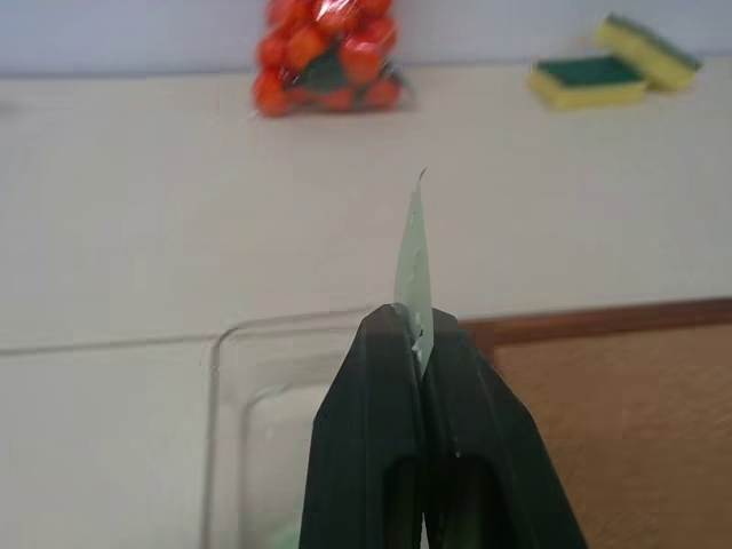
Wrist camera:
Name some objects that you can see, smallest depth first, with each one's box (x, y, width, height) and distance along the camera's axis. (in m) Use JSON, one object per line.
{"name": "bag of red tomatoes", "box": [253, 0, 152, 117], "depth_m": 0.412}
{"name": "yellow green sponge", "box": [527, 55, 122, 55], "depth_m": 0.471}
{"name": "yellow green sponge", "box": [596, 14, 105, 76], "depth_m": 0.474}

